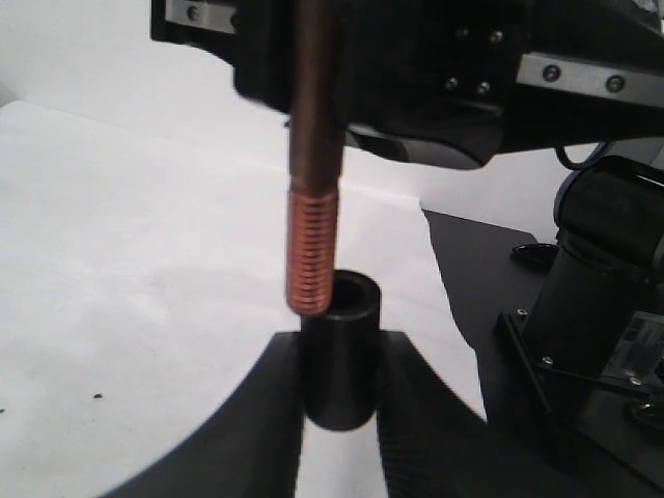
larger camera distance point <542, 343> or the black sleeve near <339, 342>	point <542, 343>
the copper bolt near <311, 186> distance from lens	8.5 cm
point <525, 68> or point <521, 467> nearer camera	point <521, 467>
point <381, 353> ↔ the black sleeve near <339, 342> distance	0.9 cm
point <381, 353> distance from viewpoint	10.4 cm
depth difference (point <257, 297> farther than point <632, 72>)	29.2 cm
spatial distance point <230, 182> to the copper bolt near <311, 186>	54.9 cm
